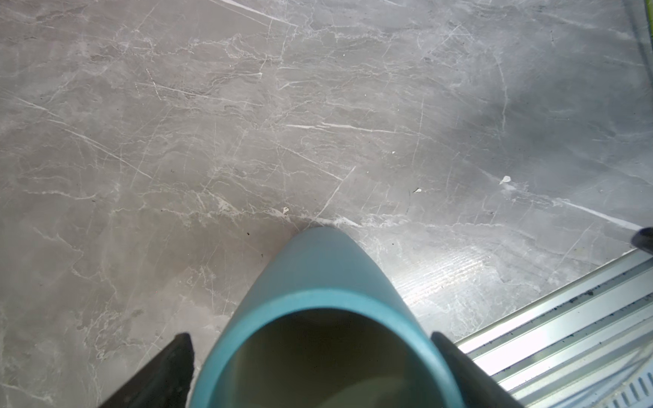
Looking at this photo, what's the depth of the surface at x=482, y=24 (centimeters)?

31.1

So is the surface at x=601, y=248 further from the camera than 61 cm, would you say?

nope

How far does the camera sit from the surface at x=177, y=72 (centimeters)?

28.8

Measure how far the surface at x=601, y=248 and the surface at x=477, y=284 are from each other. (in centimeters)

14.2

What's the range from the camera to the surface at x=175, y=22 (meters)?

0.294

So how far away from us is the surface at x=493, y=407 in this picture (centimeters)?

6.9

